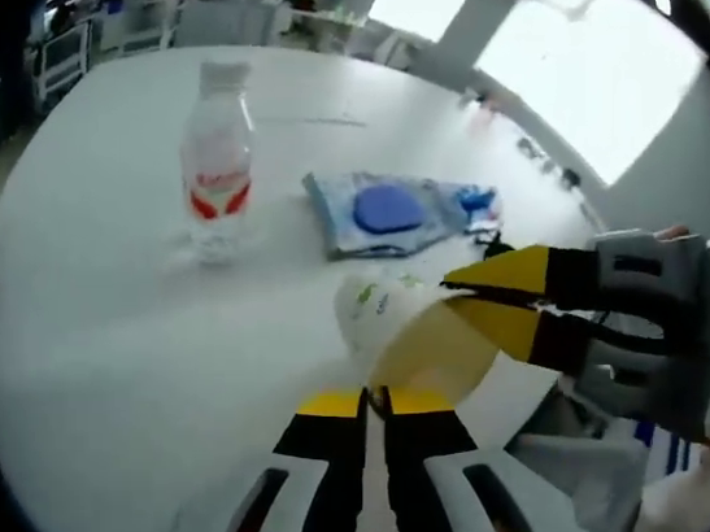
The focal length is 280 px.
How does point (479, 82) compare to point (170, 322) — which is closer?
point (170, 322)

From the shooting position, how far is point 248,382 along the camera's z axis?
0.193 metres

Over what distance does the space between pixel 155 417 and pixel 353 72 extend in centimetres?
98.0

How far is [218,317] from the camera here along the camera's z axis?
0.213m

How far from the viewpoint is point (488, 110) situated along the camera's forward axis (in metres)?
1.034

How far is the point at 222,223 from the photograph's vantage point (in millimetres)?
199

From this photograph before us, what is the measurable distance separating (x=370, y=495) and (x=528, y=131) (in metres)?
2.647

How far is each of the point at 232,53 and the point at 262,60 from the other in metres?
0.114

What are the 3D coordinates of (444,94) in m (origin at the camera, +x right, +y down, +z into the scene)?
(0.403, -0.794, 1.041)

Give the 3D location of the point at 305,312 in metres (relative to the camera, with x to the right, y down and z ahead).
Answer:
(-0.045, 0.042, 0.245)

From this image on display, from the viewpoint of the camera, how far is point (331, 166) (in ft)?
1.258

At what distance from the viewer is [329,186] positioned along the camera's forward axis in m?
0.331

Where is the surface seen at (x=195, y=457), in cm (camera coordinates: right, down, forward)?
(-12.1, 14.0, 14.1)

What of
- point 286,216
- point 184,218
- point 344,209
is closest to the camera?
point 184,218

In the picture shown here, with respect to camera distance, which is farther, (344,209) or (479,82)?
(479,82)

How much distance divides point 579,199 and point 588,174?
0.822 m

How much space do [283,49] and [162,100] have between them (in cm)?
57.7

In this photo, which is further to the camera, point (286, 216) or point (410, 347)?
point (286, 216)

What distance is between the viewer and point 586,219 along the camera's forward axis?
0.911 m

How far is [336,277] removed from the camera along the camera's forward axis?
0.916 feet

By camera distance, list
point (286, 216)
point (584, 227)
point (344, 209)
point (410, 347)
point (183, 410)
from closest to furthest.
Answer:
point (410, 347) → point (183, 410) → point (286, 216) → point (344, 209) → point (584, 227)

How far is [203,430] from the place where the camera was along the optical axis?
157 millimetres

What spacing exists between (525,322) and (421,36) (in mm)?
3688
